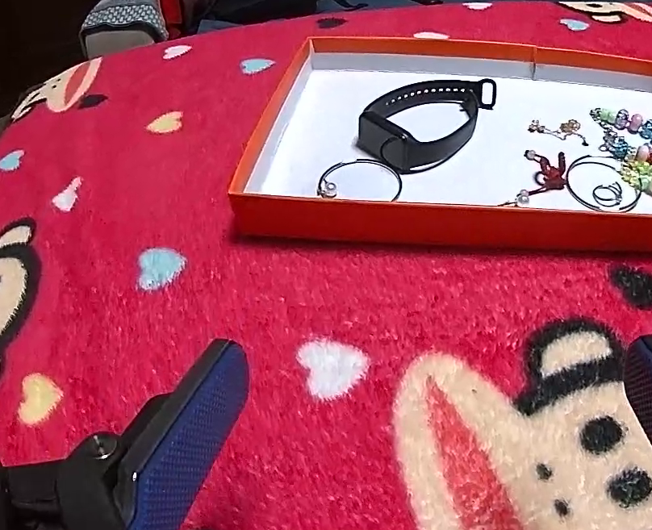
**Need depth of point (650, 34) from the camera. Roughly is fine.**
16in

**Give a pixel on an orange tray, and its distance along the optical axis in inches.**
(498, 234), 9in

**Where in the image can you see the red monkey-print blanket?**
(353, 286)

**Determine whether point (231, 410) or point (146, 189) is closer to the camera.**
point (231, 410)

